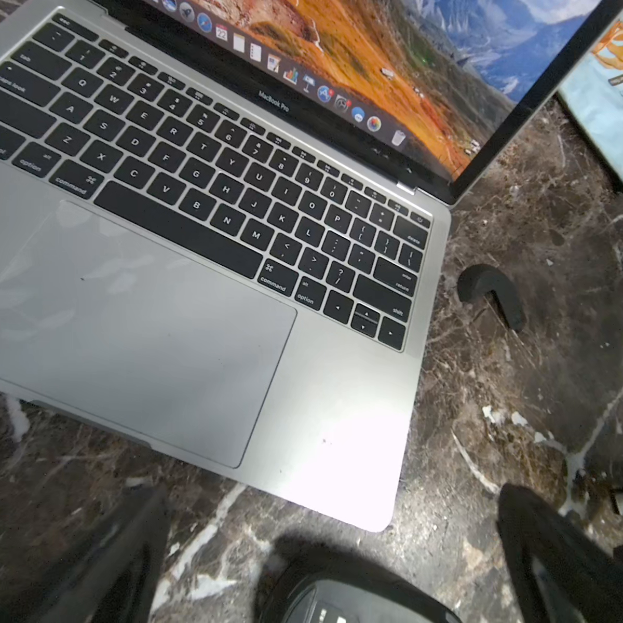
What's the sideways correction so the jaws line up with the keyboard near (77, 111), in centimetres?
Left: 14.7 cm.
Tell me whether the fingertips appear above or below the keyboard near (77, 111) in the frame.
Below.
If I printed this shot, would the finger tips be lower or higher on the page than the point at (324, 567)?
Higher.
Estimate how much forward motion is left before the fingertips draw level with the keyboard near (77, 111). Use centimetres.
16.4 cm.
